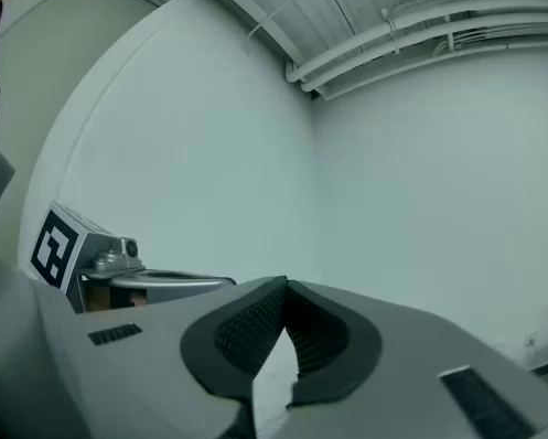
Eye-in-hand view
the point at (358,237)/the point at (194,265) farther from lens	the point at (358,237)
the point at (236,271)–the point at (342,211) distance	864 mm
the point at (174,126) depth (from camera)	540 mm
